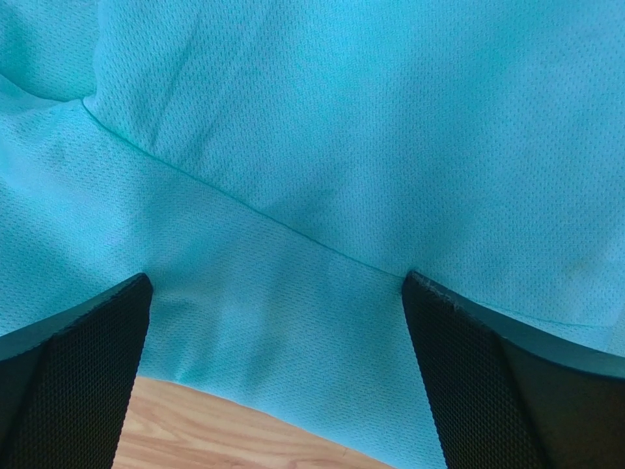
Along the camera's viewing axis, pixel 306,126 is 5 in out.
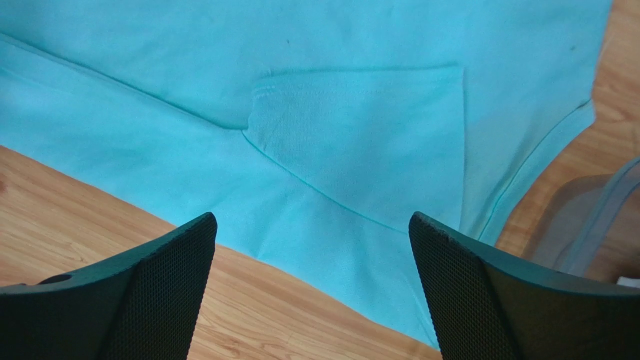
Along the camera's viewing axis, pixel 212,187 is 11 in out.
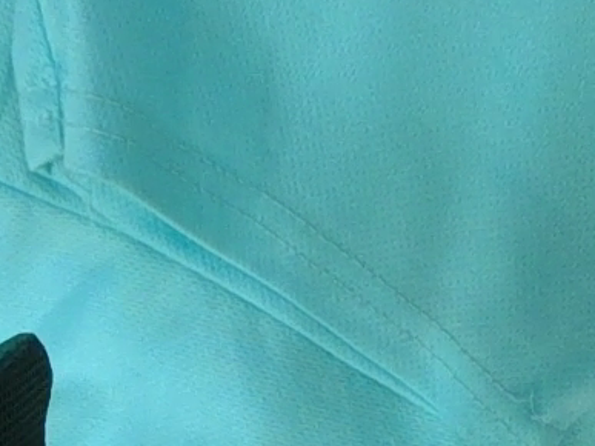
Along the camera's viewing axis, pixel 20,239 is 10 in out.
